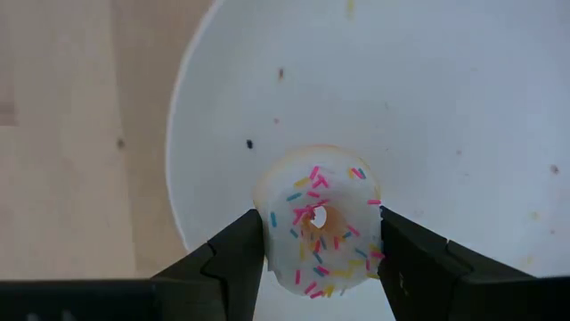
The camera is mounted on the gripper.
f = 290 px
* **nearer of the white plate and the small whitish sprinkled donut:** small whitish sprinkled donut
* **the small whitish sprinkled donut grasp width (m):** 0.036
